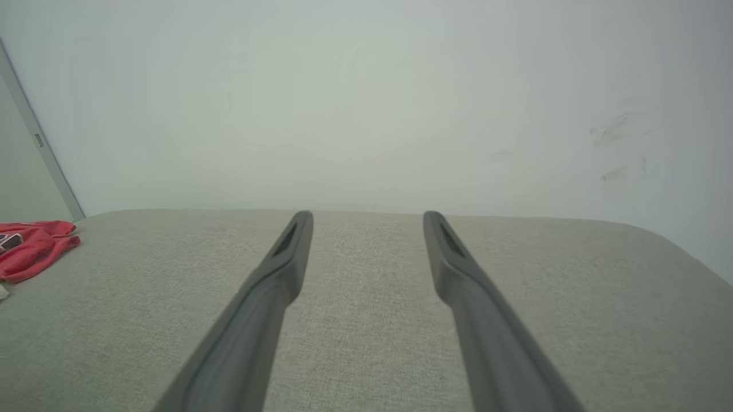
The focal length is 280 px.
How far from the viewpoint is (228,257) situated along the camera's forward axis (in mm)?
379

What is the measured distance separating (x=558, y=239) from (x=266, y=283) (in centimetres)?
42.5

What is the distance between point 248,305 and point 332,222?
0.394 m

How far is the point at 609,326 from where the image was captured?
0.811ft

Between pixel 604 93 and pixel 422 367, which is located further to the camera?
pixel 604 93

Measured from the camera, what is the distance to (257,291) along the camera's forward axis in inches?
2.91

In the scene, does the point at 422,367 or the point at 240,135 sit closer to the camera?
the point at 422,367

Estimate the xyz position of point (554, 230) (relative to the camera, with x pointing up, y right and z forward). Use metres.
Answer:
(-0.040, 0.279, 0.406)

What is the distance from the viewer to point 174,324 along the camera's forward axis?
0.910 feet

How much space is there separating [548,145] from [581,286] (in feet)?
1.141

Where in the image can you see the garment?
(31,246)

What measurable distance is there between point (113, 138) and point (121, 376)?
754mm

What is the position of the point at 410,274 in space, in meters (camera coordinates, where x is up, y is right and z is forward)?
(-0.083, 0.053, 0.324)

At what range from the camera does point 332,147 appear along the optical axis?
62.5 centimetres

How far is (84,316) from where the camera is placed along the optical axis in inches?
11.47

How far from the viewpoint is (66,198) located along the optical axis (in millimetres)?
822

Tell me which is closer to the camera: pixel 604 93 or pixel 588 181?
pixel 604 93

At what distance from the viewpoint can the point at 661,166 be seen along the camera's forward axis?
0.519m
